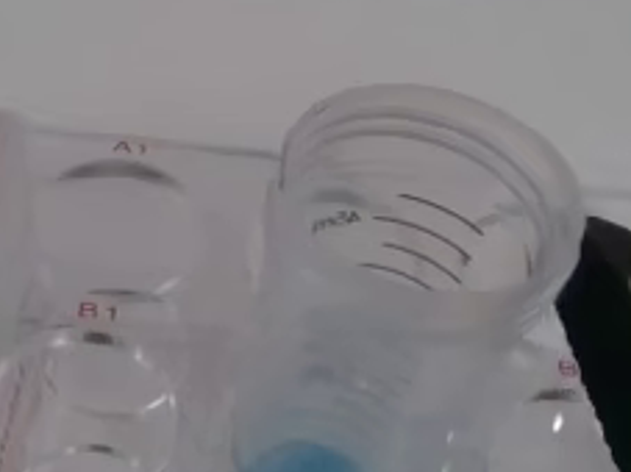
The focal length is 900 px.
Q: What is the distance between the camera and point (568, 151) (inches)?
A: 11 in.
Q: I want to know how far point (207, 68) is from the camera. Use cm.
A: 28 cm.
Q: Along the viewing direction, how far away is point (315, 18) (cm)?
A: 30 cm.
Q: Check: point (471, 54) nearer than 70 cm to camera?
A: Yes.
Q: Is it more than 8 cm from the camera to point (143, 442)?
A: Yes.
